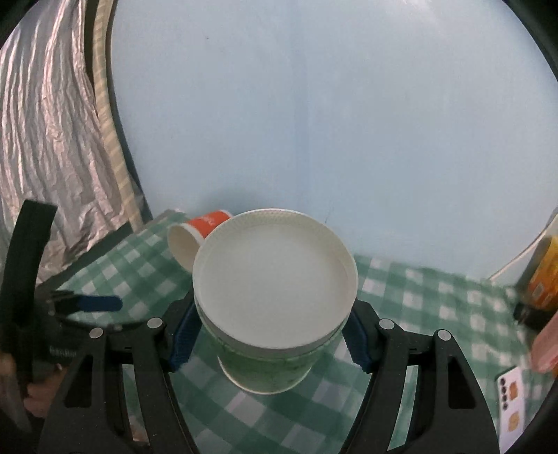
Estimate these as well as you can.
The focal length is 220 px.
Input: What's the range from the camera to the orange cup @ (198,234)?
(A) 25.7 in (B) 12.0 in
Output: (B)
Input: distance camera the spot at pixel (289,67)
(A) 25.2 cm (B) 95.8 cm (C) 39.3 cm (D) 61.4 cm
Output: (A)
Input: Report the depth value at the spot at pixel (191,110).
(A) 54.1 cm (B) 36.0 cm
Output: (B)
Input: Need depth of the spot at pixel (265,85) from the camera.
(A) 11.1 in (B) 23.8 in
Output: (A)
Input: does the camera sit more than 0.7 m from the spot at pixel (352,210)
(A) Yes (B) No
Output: (B)
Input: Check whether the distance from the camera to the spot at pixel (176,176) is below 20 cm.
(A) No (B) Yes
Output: (A)
